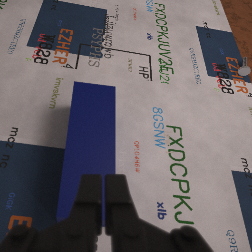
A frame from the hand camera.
The lateral and vertical move bringing the gripper in line with the bolt at x=244, y=68 is 19 centimeters right and 7 centimeters up.
The fingertips would draw even with the bolt at x=244, y=68 after a forward move of 21 centimeters.
